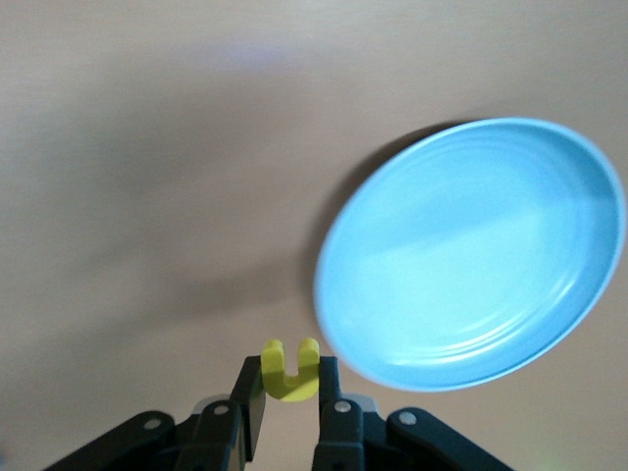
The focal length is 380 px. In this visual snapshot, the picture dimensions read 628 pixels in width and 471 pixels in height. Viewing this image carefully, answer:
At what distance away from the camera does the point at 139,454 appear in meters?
0.10

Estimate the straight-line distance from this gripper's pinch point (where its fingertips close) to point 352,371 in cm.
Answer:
14.9

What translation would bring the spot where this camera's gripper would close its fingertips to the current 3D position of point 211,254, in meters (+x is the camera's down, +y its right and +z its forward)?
(-0.049, -0.055, 0.076)

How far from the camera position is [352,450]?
90mm

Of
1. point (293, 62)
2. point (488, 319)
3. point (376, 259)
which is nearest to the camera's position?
point (293, 62)

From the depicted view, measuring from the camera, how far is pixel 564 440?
37.5cm

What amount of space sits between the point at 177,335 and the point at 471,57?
0.25 m

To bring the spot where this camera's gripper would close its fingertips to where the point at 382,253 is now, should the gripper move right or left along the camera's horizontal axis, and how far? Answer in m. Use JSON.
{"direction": "right", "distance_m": 0.054}

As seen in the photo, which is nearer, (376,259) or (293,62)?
(293,62)

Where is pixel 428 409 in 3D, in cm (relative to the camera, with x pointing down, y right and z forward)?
(15.2, 9.9, 33.2)

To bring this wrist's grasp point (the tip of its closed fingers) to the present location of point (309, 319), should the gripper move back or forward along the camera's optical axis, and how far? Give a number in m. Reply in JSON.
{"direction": "forward", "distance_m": 0.107}

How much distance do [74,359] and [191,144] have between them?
0.18 metres

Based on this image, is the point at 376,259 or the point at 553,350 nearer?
the point at 376,259

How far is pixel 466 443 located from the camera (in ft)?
0.32

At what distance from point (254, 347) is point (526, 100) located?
239 millimetres

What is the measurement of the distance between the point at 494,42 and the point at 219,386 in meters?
0.29

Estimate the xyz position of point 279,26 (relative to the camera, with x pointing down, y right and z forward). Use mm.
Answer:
(-104, -18, 187)

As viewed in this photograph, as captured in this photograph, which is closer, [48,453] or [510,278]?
[510,278]

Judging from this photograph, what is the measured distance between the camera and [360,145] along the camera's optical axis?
21.8 centimetres

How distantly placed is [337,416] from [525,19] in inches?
8.42

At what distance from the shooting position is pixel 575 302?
0.26 metres

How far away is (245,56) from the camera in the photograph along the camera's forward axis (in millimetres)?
191

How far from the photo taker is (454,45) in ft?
0.65

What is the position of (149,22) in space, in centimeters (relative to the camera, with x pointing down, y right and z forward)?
(-10.3, -8.0, 18.0)

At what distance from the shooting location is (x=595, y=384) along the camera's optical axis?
0.34m

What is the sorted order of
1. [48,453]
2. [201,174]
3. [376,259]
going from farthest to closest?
[48,453], [376,259], [201,174]

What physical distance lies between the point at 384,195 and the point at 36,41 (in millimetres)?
192
